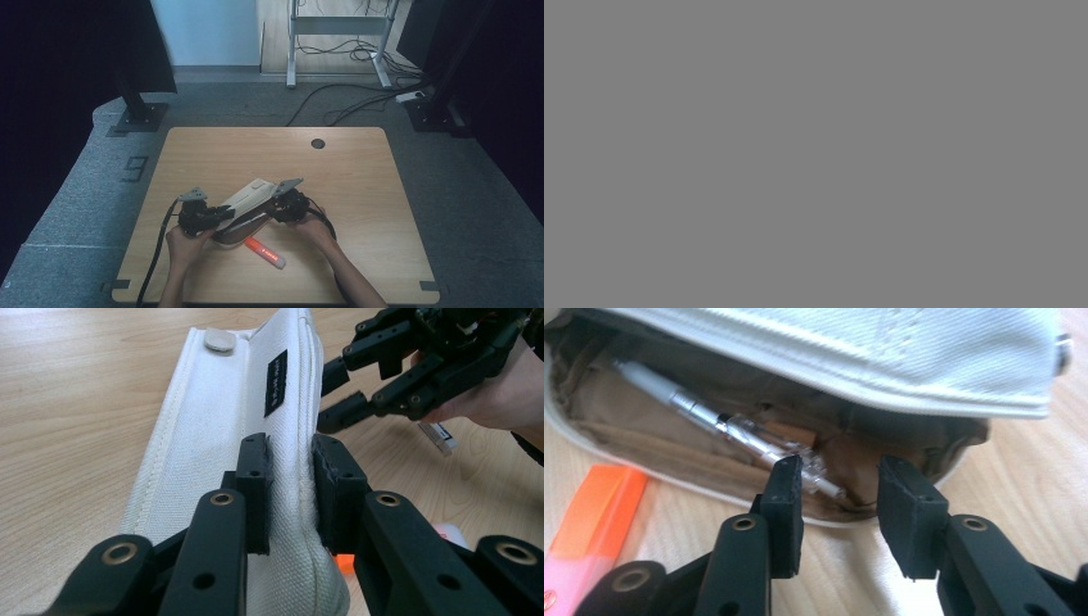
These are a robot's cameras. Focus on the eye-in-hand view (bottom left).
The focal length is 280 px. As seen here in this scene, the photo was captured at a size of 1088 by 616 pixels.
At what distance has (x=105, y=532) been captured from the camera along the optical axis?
0.479 ft

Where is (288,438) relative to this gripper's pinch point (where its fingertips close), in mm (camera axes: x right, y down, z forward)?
(-3, -18, 5)

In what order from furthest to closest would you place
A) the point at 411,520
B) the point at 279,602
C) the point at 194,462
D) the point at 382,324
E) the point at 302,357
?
1. the point at 382,324
2. the point at 194,462
3. the point at 302,357
4. the point at 279,602
5. the point at 411,520

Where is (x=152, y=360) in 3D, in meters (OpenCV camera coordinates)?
(-0.099, -0.084, 0.227)

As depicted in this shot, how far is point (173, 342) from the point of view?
0.812ft

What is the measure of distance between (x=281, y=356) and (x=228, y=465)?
2.98 inches

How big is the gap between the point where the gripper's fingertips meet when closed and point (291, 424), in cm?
2.6

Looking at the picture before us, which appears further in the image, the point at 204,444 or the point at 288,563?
the point at 204,444

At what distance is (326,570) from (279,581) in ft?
0.053

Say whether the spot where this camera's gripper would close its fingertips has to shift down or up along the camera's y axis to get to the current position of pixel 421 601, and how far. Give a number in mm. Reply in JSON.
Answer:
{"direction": "down", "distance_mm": 16}

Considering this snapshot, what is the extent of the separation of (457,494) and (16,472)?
332 mm

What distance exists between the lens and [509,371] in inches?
7.18

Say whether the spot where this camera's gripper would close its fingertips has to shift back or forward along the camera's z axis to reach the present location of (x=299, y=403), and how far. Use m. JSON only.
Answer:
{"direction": "forward", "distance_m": 0.019}

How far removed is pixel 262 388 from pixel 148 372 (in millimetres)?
102

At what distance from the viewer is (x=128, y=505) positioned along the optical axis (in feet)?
0.499

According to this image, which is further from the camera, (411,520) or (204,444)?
(204,444)

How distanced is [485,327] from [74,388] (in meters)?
0.266

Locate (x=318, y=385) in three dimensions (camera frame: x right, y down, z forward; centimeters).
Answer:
(2.5, -4.0, 14.7)

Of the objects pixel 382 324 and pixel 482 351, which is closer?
pixel 482 351

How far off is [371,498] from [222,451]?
12.7 centimetres

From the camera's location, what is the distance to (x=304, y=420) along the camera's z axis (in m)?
0.124

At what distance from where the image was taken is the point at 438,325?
0.592 ft

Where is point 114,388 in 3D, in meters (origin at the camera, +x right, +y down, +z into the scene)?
(-0.113, -0.053, 0.199)

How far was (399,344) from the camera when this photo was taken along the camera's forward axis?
8.06 inches

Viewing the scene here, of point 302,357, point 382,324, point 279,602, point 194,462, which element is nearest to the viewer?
point 279,602

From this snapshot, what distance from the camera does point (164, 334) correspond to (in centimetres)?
25.0

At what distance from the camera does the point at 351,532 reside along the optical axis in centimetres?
8.6
